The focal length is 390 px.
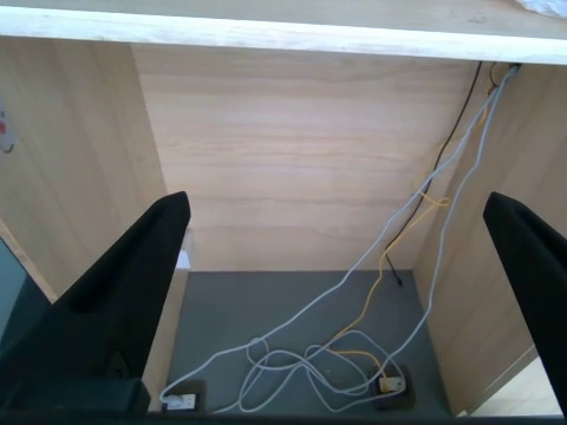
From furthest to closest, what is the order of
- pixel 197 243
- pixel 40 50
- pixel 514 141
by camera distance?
pixel 197 243
pixel 514 141
pixel 40 50

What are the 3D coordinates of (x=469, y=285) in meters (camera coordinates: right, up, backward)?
(0.442, -0.173, -0.914)

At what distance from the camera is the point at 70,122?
53.2 cm

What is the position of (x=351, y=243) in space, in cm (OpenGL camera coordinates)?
(20.4, -9.4, -117.6)

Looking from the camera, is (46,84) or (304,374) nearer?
(46,84)

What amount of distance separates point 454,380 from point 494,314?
0.890 ft

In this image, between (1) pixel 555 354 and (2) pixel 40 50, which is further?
(2) pixel 40 50

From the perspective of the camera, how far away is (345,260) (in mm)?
1233

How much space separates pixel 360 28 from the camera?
9.82 inches

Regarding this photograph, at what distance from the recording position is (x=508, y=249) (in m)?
0.11

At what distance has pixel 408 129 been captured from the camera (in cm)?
89.9

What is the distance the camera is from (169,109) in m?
0.85

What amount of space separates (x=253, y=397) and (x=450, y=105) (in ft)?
2.79

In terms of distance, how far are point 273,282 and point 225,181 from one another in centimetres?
39.1

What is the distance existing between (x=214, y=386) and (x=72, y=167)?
0.72 metres

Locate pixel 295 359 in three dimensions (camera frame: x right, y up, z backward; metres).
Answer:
(0.035, -0.400, -1.075)

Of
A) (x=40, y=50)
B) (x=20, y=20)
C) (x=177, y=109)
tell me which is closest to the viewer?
(x=20, y=20)

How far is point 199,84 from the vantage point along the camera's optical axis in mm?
814

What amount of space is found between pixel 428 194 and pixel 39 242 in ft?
2.85

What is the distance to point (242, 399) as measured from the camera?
1.02 metres

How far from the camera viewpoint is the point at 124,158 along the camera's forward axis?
72.7 cm

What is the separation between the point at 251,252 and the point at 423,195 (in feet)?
1.69

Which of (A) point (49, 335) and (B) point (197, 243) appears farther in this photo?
(B) point (197, 243)
